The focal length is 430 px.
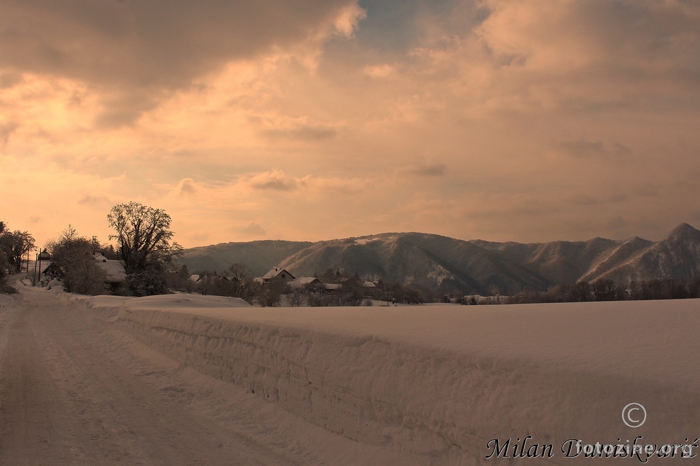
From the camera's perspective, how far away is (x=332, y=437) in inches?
217

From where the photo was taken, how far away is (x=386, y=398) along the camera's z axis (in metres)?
5.01

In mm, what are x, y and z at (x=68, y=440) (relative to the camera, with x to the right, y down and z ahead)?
(-3743, 2766, 5668)

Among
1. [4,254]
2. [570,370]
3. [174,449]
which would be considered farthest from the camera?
[4,254]

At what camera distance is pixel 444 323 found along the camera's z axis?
679 centimetres

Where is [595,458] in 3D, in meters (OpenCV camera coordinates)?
(1.89, 1.74, 3.28)

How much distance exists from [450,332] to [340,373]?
1573 mm

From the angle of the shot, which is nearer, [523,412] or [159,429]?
[523,412]

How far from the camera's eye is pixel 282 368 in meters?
6.89

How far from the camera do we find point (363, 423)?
5.23 meters

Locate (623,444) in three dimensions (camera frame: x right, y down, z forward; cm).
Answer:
(205, 159, 319)

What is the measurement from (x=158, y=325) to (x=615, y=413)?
11603 mm

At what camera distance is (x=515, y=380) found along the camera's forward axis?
13.1 ft

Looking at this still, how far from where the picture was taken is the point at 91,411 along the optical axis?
6844mm

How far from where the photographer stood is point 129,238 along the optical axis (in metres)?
46.7

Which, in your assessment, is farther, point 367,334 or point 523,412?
point 367,334

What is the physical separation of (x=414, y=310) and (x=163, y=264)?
142 feet

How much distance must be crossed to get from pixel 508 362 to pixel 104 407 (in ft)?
21.5

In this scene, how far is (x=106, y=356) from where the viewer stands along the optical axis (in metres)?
11.6

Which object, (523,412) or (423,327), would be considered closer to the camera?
(523,412)

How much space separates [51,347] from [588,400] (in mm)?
14777

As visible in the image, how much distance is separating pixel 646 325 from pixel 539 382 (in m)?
2.65

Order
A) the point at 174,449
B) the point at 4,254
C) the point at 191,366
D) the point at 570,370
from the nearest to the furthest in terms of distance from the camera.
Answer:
the point at 570,370, the point at 174,449, the point at 191,366, the point at 4,254
